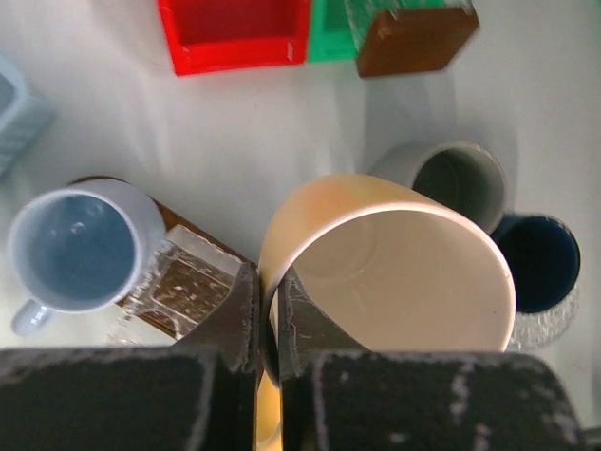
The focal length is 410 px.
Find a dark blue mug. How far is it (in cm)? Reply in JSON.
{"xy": [534, 237], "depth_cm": 39.0}
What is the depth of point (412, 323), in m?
0.165
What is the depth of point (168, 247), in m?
0.315
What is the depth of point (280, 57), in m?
0.368
